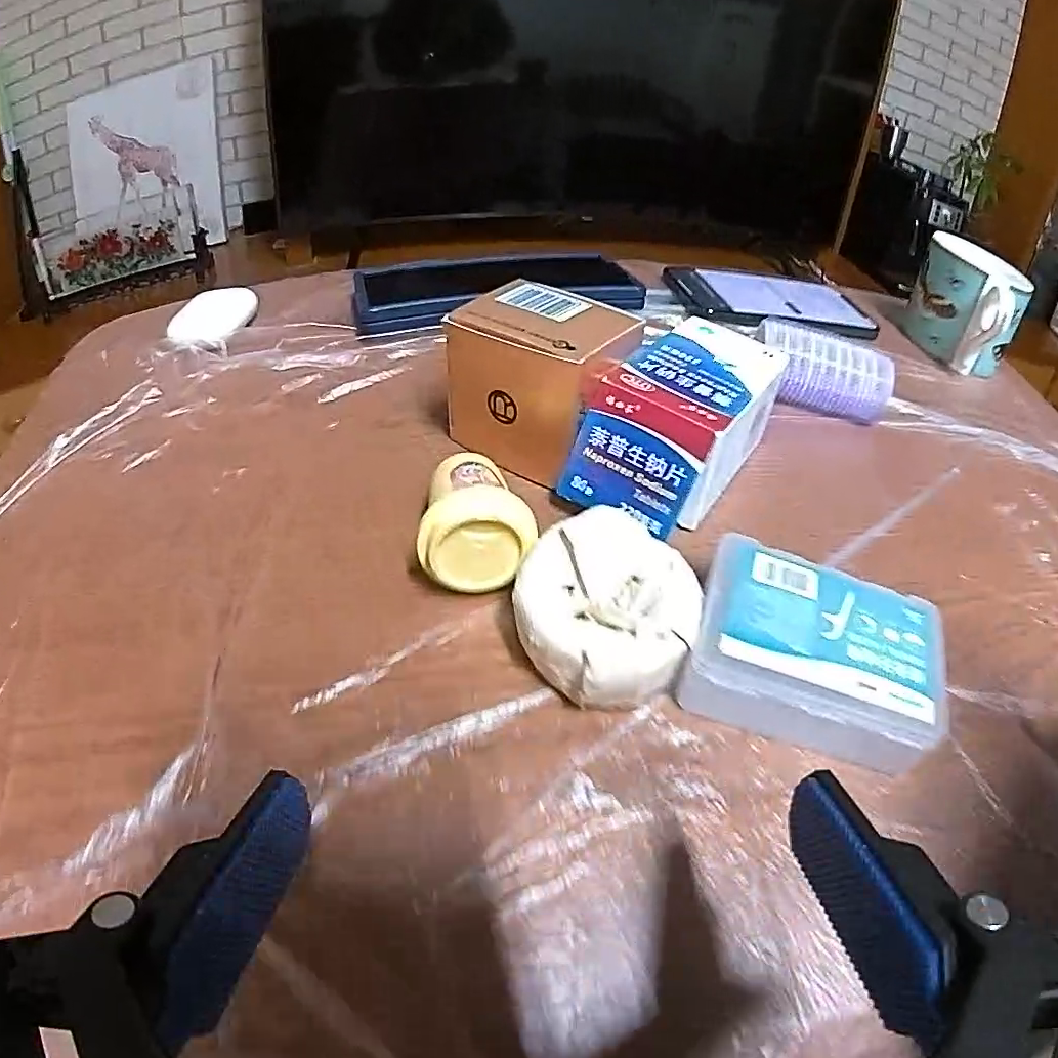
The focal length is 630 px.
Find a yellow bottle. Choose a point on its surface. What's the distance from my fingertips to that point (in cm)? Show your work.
Where the fingertips would meet: pixel (544, 781), depth ≈ 13.1 cm
Yellow bottle: pixel (475, 537), depth ≈ 18.2 cm
Forward = object depth − fingertip depth = 18.2 − 13.1 = 5.1 cm
Right of the fingertips ≈ -2.0 cm
Down from the fingertips ≈ -5.8 cm
Distance = √(forward² + right² + down²) = √(5.1² + (-2.0)² + (-5.8)²) = 8.0 cm
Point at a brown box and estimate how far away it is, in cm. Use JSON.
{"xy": [526, 347], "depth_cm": 19.4}
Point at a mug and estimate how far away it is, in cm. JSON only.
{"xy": [970, 301], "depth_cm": 31.2}
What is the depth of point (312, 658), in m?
0.181
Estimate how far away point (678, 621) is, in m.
0.171
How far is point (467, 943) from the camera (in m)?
0.137
